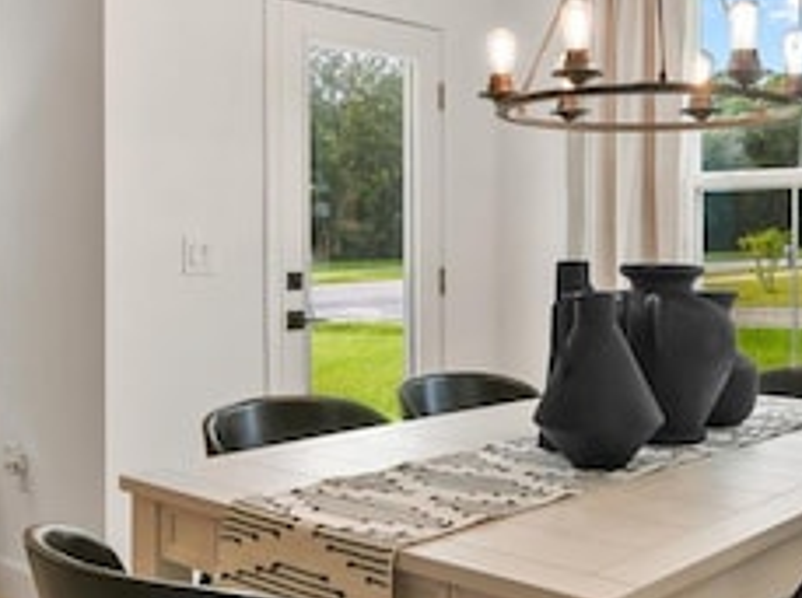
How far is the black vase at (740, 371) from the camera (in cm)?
235.0
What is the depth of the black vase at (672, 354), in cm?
214.1
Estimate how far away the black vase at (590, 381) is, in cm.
196.3
